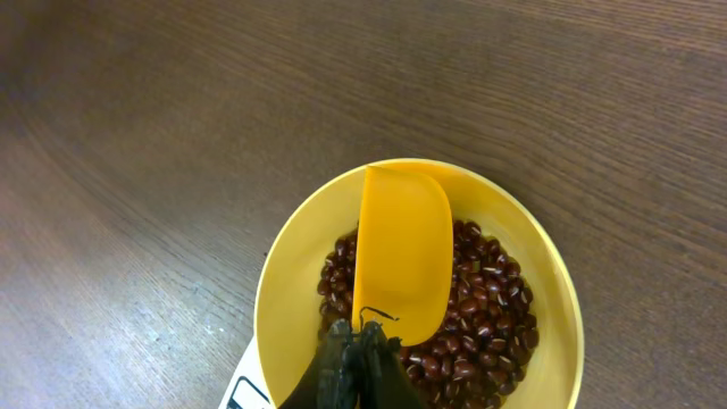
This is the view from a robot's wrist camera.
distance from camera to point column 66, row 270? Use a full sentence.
Looking through the camera, point column 66, row 270 is about 345 mm away.
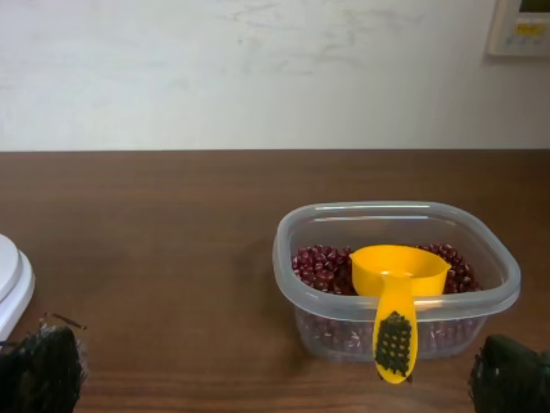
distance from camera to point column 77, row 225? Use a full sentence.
Looking through the camera, point column 77, row 225 is about 439 mm away.
